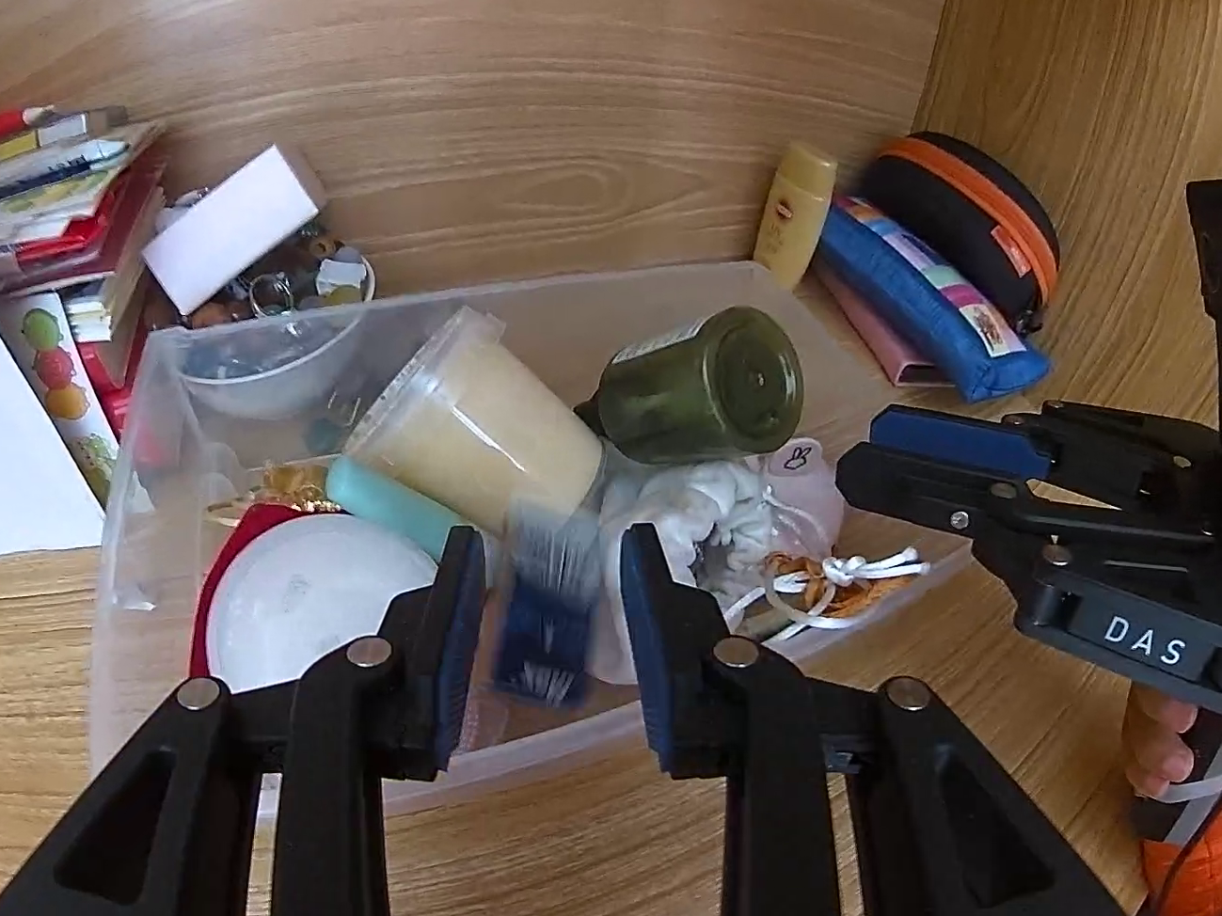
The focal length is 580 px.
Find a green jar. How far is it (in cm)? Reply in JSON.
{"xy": [706, 392], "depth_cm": 14.4}
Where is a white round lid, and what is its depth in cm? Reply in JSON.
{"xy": [320, 599], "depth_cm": 11.7}
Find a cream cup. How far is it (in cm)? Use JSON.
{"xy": [480, 430], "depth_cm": 16.3}
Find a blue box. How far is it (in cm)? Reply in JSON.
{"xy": [546, 618], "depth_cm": 15.7}
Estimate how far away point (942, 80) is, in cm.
31.5
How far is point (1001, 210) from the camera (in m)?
0.26
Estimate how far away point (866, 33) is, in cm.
29.5
